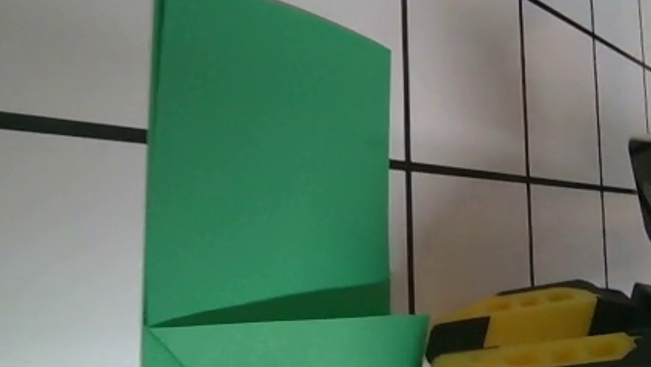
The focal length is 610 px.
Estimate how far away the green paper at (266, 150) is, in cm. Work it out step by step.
Actual size: about 9.3 cm
Endpoints: (266, 298), (268, 0)
Size in the image = sqrt((268 - 266)^2 + (298 - 0)^2) = 298 px
Depth = focal length * actual size / size in the image = 610 * 9.3 / 298 = 19.0 cm
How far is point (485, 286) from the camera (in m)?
0.28
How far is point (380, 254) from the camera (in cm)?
22.3
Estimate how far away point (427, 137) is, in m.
0.25
